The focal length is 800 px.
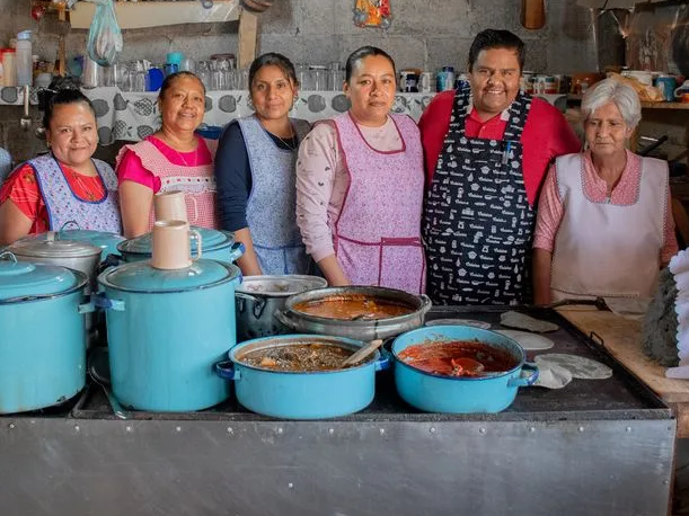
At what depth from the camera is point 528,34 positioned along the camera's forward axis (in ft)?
17.5

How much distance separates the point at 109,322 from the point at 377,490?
701 millimetres

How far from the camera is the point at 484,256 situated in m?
2.88

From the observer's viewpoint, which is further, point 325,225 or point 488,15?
point 488,15

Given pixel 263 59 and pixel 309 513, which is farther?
pixel 263 59

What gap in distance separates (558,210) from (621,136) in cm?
32

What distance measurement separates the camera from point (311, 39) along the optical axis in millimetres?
5182

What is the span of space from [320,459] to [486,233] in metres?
1.35

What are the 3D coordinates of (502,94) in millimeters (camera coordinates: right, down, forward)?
(557, -580, 2834)

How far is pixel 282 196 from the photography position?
9.65 feet

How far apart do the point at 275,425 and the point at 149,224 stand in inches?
52.7

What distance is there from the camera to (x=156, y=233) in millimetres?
1754

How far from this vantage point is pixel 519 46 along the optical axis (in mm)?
2807

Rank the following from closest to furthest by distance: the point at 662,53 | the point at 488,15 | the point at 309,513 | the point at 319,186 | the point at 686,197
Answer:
the point at 309,513
the point at 319,186
the point at 686,197
the point at 662,53
the point at 488,15

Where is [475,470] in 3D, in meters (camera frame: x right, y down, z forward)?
(0.29, 0.47, 1.79)

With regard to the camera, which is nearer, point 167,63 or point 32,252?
point 32,252

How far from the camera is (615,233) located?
109 inches

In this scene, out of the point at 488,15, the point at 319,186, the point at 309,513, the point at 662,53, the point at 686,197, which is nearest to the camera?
the point at 309,513

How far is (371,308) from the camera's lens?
2.12 metres

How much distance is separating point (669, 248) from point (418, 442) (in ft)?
4.83

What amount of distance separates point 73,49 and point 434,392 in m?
4.28

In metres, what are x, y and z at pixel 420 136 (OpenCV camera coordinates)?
(0.28, -0.45, 2.94)

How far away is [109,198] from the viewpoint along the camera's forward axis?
9.37ft
